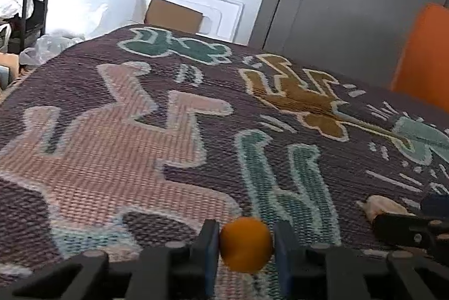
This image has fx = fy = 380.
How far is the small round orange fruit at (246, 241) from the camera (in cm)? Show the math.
True size: about 2.0 cm
Opposite edges: (246, 217), (246, 272)
Size in the image = 272 - 217 = 55 px
Distance from the camera = focal length * true size / size in the image = 380 * 2.0 / 55 = 13.8 cm
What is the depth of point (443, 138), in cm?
42.0
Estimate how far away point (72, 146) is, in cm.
22.5
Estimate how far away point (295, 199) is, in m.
0.250
